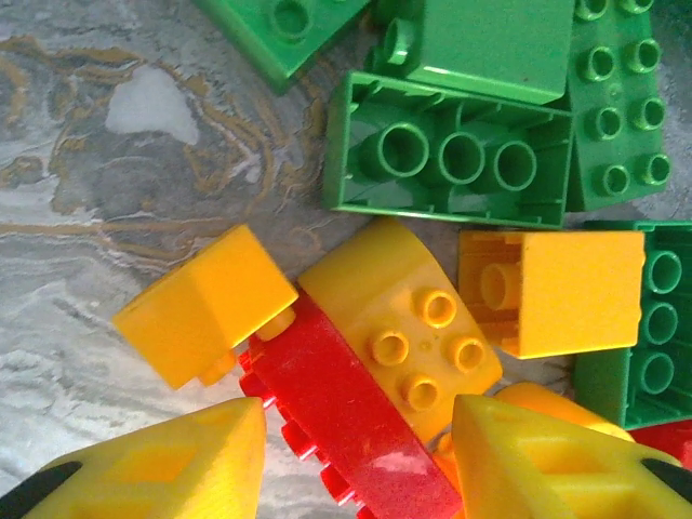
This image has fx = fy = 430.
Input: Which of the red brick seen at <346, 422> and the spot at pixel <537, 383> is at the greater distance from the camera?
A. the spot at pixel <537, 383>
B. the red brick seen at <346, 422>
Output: A
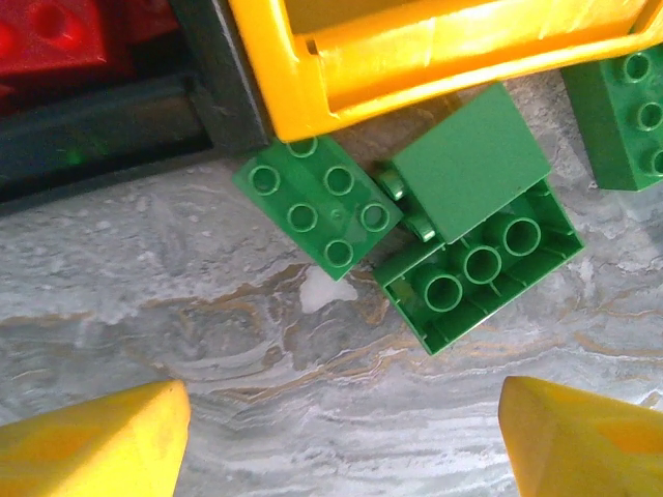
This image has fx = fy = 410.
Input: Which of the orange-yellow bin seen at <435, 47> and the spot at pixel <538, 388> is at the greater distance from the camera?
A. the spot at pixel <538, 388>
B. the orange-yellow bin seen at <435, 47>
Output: B
